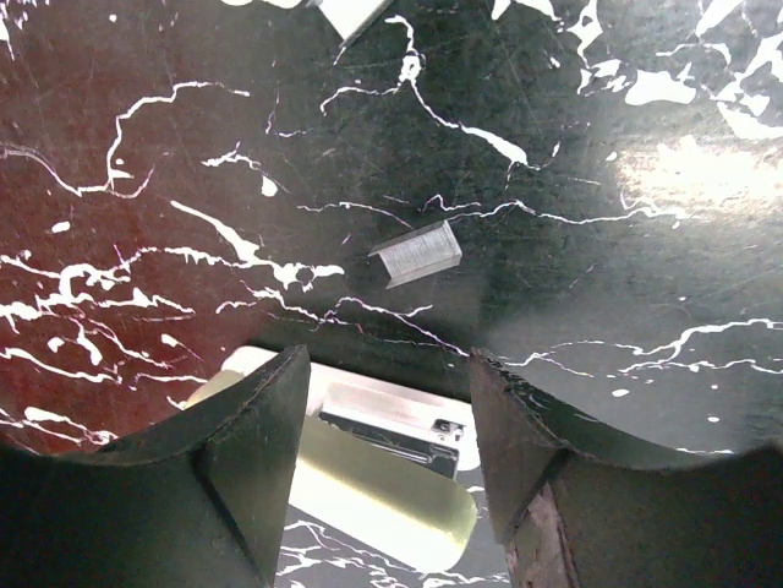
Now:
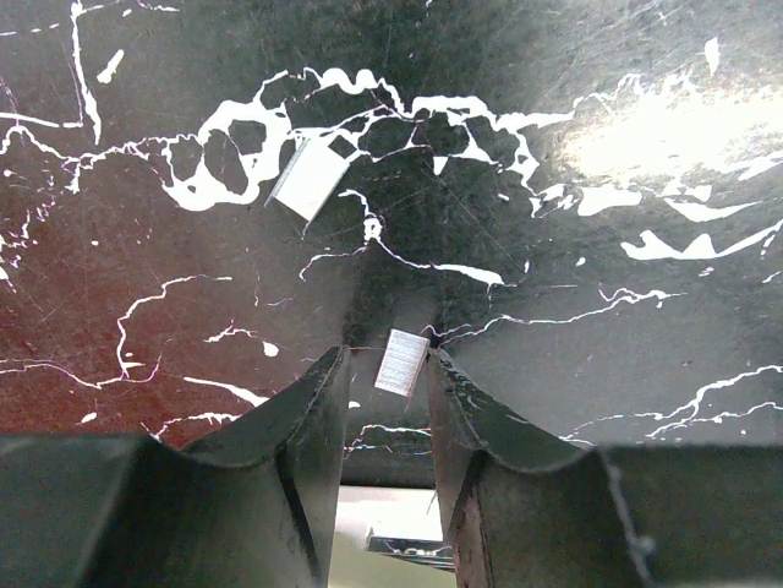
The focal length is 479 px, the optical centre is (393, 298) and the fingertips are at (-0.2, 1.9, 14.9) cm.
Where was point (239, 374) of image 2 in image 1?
[229, 209]
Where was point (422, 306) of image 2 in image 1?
[437, 172]
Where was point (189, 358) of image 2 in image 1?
[181, 179]
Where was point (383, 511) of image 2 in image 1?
[339, 389]
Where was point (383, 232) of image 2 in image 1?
[420, 75]
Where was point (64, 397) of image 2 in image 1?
[39, 197]
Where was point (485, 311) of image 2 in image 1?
[499, 192]
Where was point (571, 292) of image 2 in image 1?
[592, 190]
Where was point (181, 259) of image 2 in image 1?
[201, 59]
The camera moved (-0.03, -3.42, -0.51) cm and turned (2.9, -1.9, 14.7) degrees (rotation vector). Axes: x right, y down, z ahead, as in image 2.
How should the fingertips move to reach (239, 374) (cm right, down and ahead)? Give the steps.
Same point in image 1: (229, 209)
Lens distortion: small
Corrected for the turn = (229, 209) rotated by (-2.9, 1.9, -14.7) degrees = (234, 276)
Parallax in y = 276 - 374 = -98 px
Pixels from centre = 276 - 298 = -22 px
Depth = (focal length · move down - pixels from centre · move ahead) / parallax = (479 · (-3.42) - (-22) · (-0.51)) / (-98) = (-1638.18 - 11.22) / (-98) = -1649.4 / (-98) = 16.8 cm
Right of the camera = (x - centre x) · depth / focal length = (239 - 393) · 16.8 / 479 = -5.4 cm
Down from the camera = (y - centre y) · depth / focal length = (374 - 298) · 16.8 / 479 = 2.7 cm
From the fingertips = (right, down, depth) - fingertips = (-5.4, 2.7, 16.8) - (-0.2, 1.9, 14.9) = (-5.2, 0.8, 1.9) cm
Between the fingers? no
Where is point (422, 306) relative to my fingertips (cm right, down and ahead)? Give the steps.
Same point in image 1: (437, 172)
Lens distortion: small
Corrected for the turn = (437, 172) rotated by (-2.9, 1.9, -14.7) degrees = (422, 188)
Parallax in y = 188 - 306 = -118 px
Pixels from centre = 188 - 298 = -110 px
Depth = (focal length · move down - pixels from centre · move ahead) / parallax = (479 · (-3.42) - (-110) · (-0.51)) / (-118) = (-1638.18 - 56.1) / (-118) = -1694.28 / (-118) = 14.4 cm
Right of the camera = (x - centre x) · depth / focal length = (422 - 393) · 14.4 / 479 = 0.9 cm
Down from the camera = (y - centre y) · depth / focal length = (306 - 298) · 14.4 / 479 = 0.2 cm
From the fingertips = (right, down, depth) - fingertips = (0.9, 0.2, 14.4) - (-0.2, 1.9, 14.9) = (1.1, -1.7, -0.5) cm
Between the fingers? maybe
